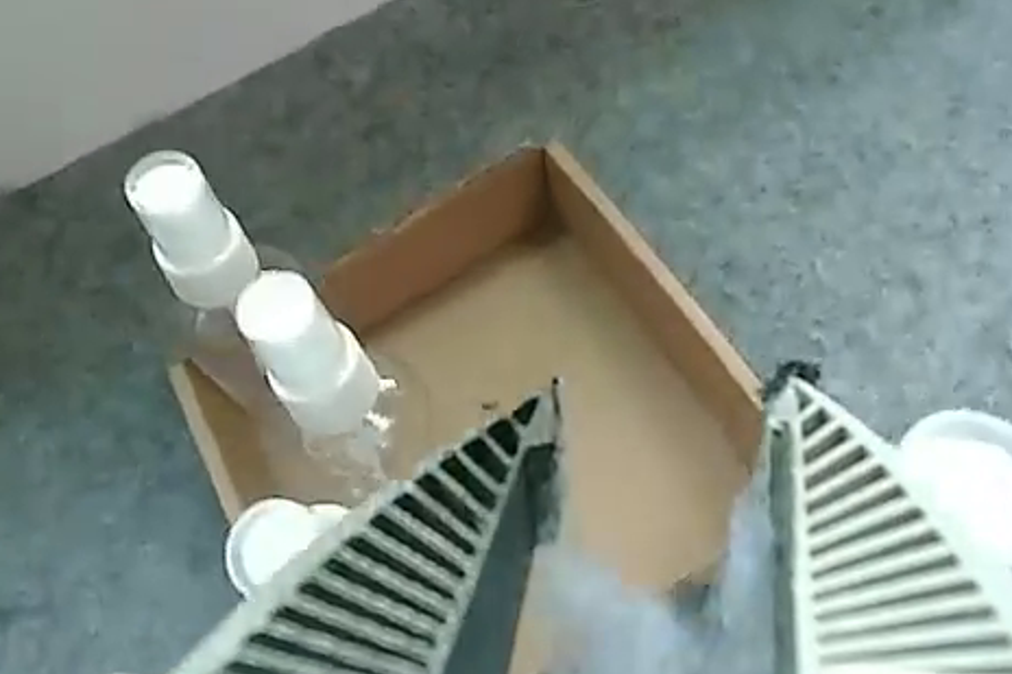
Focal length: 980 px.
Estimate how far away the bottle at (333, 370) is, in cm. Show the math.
Physical size ≈ 2.2 cm
Endpoints: (286, 407), (362, 349)
Apparent size = √((362 - 286)² + (407 - 349)²) = 96 px
Distance from the camera = focal length × physical size / apparent size = 980 × 2.2 / 96 = 22.5 cm
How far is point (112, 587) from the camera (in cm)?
33.4
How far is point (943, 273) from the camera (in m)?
0.355
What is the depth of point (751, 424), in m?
0.303
